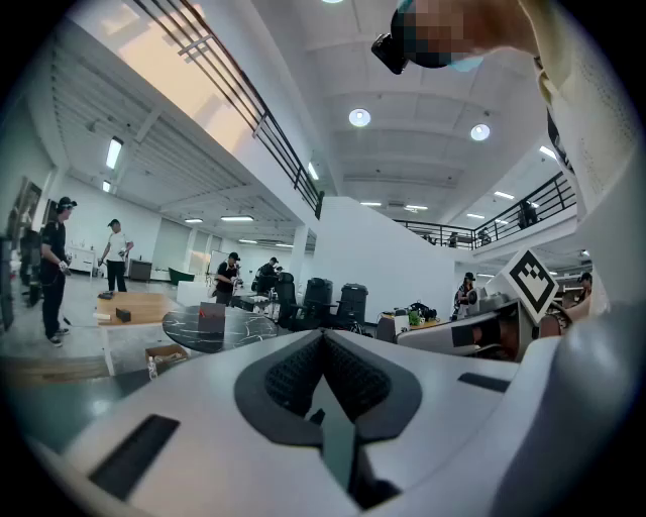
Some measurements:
Q1. Can you tell if the spot at pixel (422, 262) is more than 720 centimetres away from the camera? (Y/N)
A1. N

Q2. What's farther from the viewpoint: the spot at pixel (197, 196) or the spot at pixel (429, 253)?
A2. The spot at pixel (429, 253)

Q3. Is it the case that the spot at pixel (442, 217) lies farther from the camera than the spot at pixel (445, 159)? (Y/N)
A3. Y

Q4. Please report the distance between the lens and the spot at pixel (449, 285). (Unit: centimetres) A rough figure will do. Don't use digits.
A4. Three hundred seventy-one centimetres

Q5. What distance is the spot at pixel (408, 129) from the camera at? (Unit: centimetres) A rough figure will do. Don't use digits.
A5. Three hundred sixty-nine centimetres

